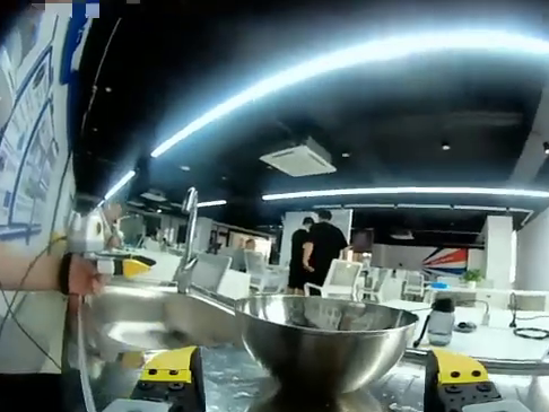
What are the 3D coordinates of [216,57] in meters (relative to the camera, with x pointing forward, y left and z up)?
(2.017, 0.643, 1.493)

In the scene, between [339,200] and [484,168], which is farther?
[339,200]

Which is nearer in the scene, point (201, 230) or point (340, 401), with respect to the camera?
point (340, 401)

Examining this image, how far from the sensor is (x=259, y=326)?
16.7cm

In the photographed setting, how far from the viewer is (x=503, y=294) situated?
1.944m

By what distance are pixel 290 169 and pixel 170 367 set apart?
156.79 inches

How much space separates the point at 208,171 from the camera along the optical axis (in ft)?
15.445

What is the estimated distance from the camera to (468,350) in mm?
342

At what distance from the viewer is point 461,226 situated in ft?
12.580

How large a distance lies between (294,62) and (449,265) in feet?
14.617

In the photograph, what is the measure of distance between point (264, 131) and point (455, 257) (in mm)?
4243

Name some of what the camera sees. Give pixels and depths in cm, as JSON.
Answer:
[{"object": "counter", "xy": [397, 410], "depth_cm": 13.6}, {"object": "bowl", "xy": [327, 340], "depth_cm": 14.3}]

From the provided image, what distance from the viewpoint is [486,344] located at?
34.9 centimetres

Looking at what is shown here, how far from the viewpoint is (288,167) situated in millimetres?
3914

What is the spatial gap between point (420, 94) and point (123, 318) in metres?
2.728

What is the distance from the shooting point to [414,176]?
3438 millimetres

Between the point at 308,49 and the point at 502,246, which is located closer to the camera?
the point at 308,49

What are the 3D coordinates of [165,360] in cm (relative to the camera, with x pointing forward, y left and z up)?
(7.6, 4.8, -6.0)
